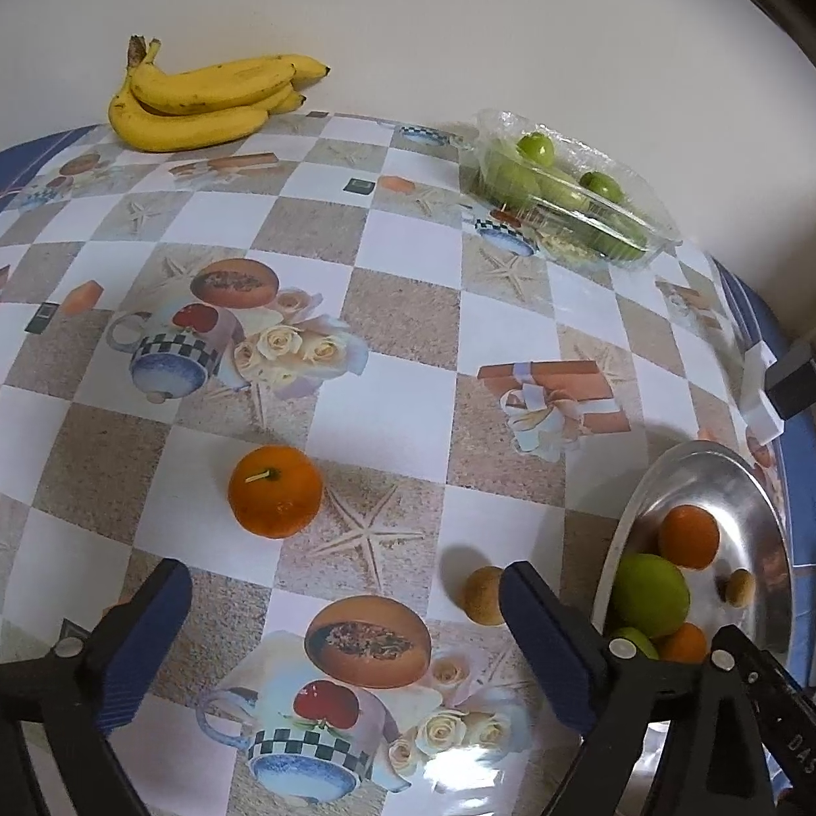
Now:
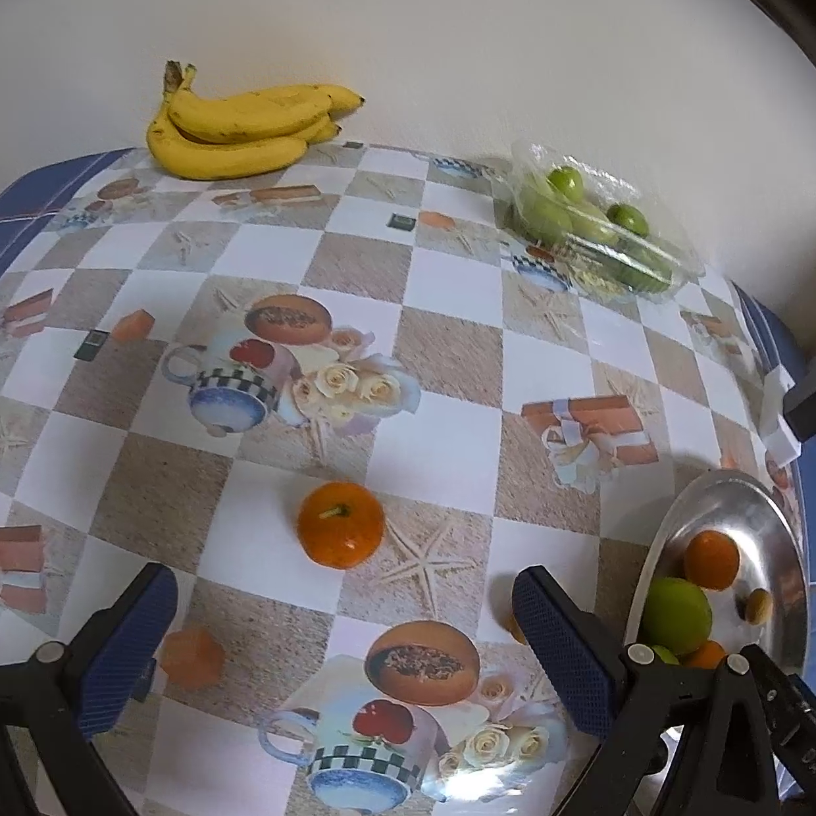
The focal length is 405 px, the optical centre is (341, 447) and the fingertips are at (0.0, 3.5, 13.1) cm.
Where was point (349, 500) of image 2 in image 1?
[282, 464]
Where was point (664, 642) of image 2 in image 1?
[638, 624]
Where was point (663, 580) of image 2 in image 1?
[635, 556]
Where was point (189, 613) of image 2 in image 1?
[125, 585]
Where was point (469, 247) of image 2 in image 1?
[429, 210]
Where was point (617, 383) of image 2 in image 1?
[585, 349]
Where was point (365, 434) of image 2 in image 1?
[307, 397]
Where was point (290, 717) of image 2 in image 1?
[228, 697]
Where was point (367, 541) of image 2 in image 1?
[302, 508]
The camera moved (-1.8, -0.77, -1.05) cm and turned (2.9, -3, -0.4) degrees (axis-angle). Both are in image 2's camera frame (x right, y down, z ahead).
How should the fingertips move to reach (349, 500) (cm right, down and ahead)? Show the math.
In image 1: (282, 464)
Lens distortion: small
Without the rotation = (282, 464) rotated by (-2.9, 3, 0.4) degrees = (303, 484)
Parallax in x = 303 - 349 = -46 px
Pixels from centre = 303 - 341 = -38 px
Depth = (focal length * move right - pixels from centre * move ahead) / parallax = (405 * (-1.8) - (-38) * (-1.05)) / (-46) = (-729 - 39.9) / (-46) = -768.9 / (-46) = 16.7 cm
Right of the camera = (x - centre x) * depth / focal length = (349 - 341) * 16.7 / 405 = 0.3 cm
Down from the camera = (y - centre y) * depth / focal length = (500 - 447) * 16.7 / 405 = 2.2 cm
From the fingertips = (right, down, depth) - fingertips = (0.3, 2.2, 16.7) - (0.0, 3.5, 13.1) = (0.3, -1.3, 3.6) cm
Between the fingers? no
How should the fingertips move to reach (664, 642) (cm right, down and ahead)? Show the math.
In image 1: (638, 624)
Lens distortion: too large to triangulate
Estimated depth: about 13.7 cm
Right of the camera: about 16.3 cm
Down from the camera: about 9.8 cm
From the fingertips = (right, down, depth) - fingertips = (16.3, 9.8, 13.7) - (0.0, 3.5, 13.1) = (16.3, 6.3, 0.6) cm
Between the fingers? no
